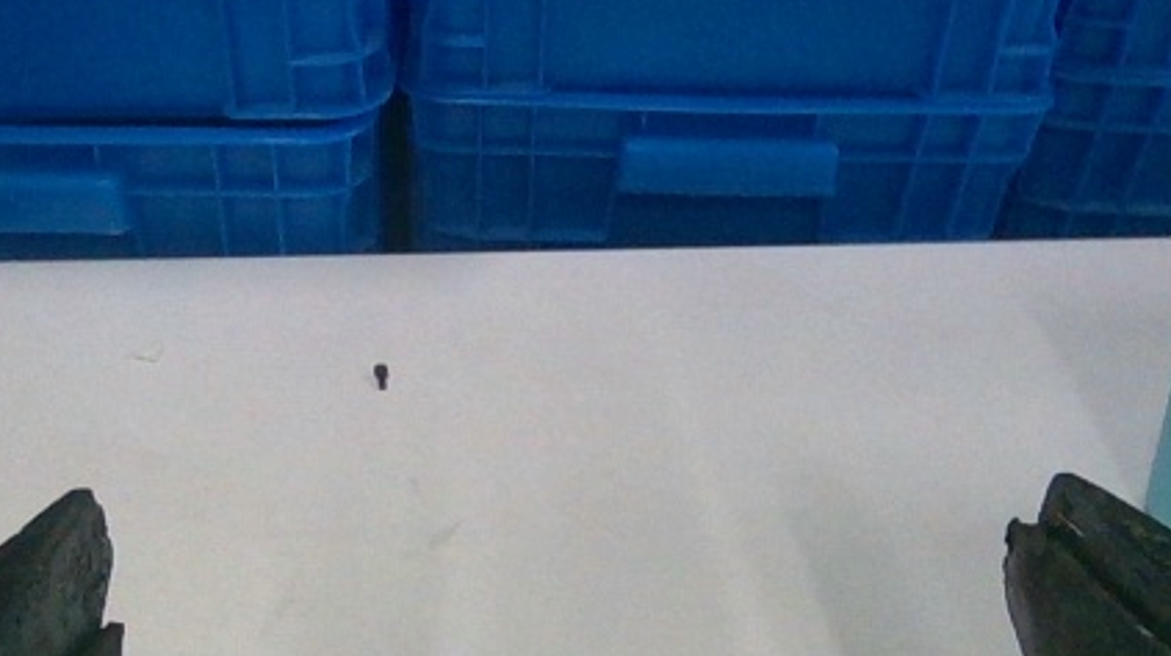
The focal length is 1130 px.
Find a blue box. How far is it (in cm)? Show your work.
Location: (557, 170)
Edges: (415, 171), (1008, 176)
Size in pixels = √((1008 - 415)² + (176 - 171)²) = 593 px
Physical size ≈ 29.0 cm
Distance = focal length × physical size / size in pixels = 1130 × 29.0 / 593 = 55.3 cm
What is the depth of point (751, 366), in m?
0.438
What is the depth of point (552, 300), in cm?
47.2
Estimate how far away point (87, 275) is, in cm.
49.1
